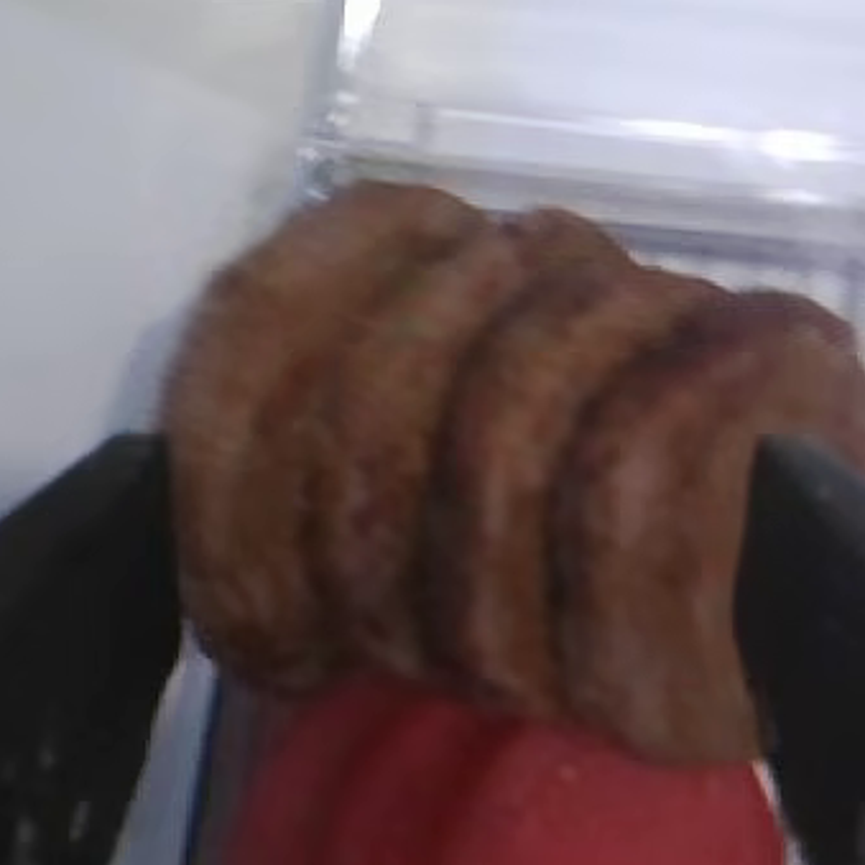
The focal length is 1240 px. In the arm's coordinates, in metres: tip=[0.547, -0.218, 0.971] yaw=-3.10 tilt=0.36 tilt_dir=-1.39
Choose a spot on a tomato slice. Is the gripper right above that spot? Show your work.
Tomato slice: pixel (577, 833)
Where the gripper would land: (483, 414)
Error right in the image ≈ 0.017 m
Error up in the image ≈ -0.085 m
Image right, in the arm's axes = (cos(yaw), sin(yaw)) = (cos(-3.10), sin(-3.10)) = (-0.999, -0.042)
Image up, in the arm's axes = (-sin(yaw), cos(yaw)) = (0.042, -0.999)
Move = error right × image right + error up × image up = 0.017 × (-0.999, -0.042) + (-0.085) × (0.042, -0.999) = (-0.021, 0.084) m
Goal = tip + move = (0.547, -0.218) + (-0.021, 0.084) = (0.526, -0.134) m
Distance to move = √((-0.021)² + 0.084²) = 0.087 m
Lined up (within 0.02 m)? 0.087 ≥ 0.02, so no
